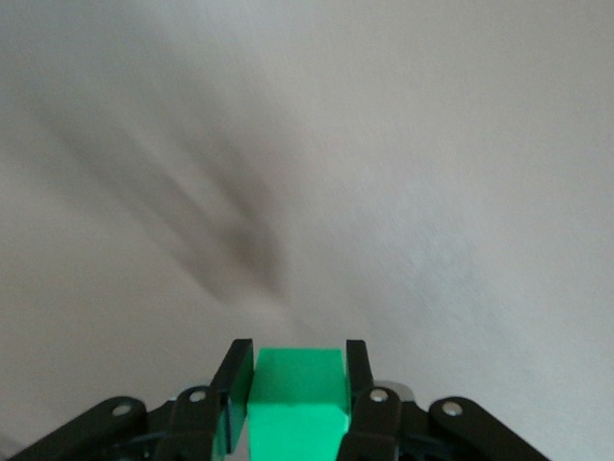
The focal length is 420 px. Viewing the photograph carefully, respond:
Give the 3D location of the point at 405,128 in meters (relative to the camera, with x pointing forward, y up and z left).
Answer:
(0.196, 0.049, -0.047)

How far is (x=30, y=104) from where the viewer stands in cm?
18.7

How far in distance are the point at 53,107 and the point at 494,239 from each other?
8.81 inches

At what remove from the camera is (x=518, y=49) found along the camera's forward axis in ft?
0.604

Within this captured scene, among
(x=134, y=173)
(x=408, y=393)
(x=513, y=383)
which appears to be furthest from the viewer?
(x=513, y=383)

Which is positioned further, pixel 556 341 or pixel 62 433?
pixel 556 341

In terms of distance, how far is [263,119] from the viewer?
19.2 centimetres

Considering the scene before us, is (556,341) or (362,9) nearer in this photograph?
(362,9)

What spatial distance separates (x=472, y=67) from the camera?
0.186 m

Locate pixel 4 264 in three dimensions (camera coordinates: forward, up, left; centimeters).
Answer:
(21.3, -1.7, 15.1)

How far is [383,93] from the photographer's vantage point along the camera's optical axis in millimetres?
190

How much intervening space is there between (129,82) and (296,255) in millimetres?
112

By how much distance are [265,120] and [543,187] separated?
0.477ft

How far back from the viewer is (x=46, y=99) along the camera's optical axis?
0.186 m

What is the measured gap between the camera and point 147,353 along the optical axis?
235 millimetres

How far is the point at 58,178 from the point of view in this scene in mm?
199

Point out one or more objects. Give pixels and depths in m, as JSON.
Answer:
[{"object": "green cube", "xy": [295, 401], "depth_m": 0.136}]

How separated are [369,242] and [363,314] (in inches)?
1.70
